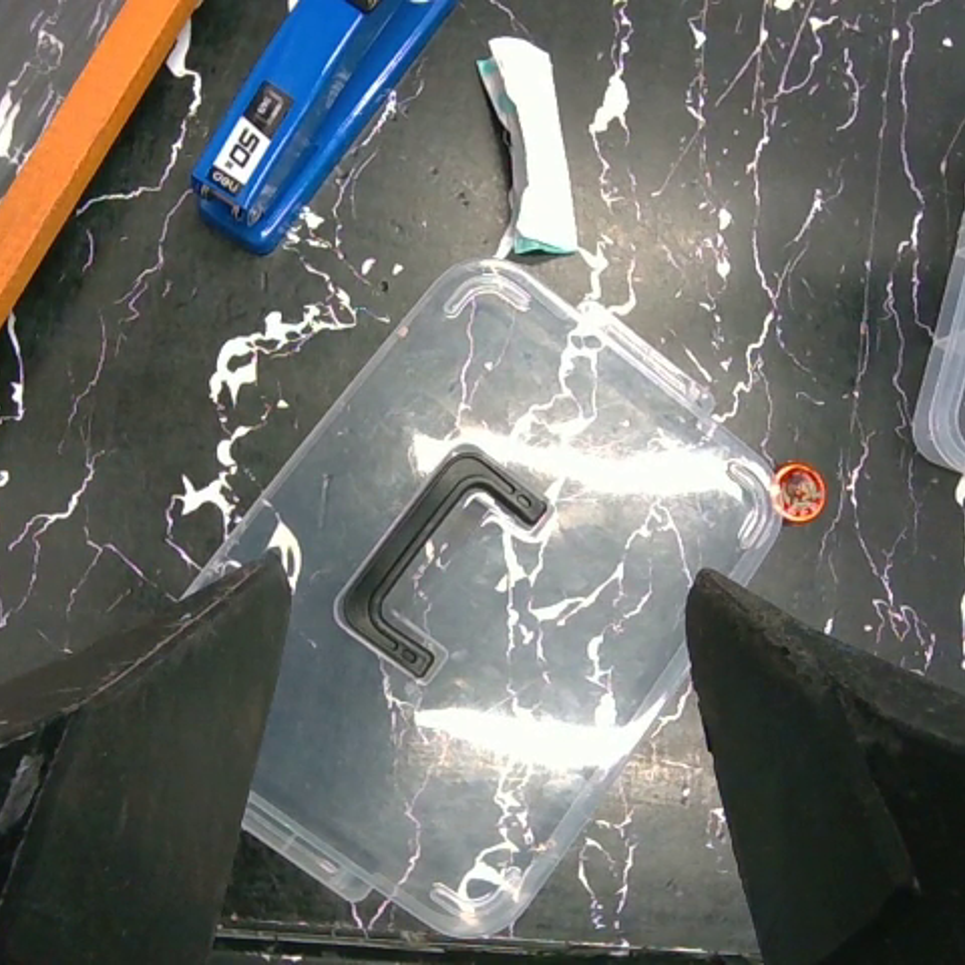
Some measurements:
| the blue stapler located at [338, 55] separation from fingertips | 8.5 inches |
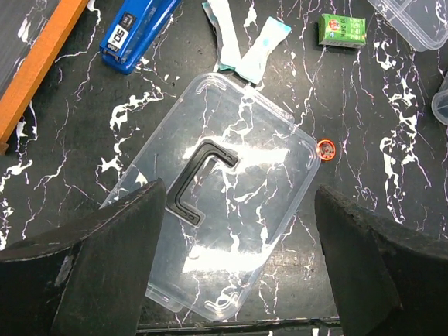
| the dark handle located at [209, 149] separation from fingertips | 6.5 inches |
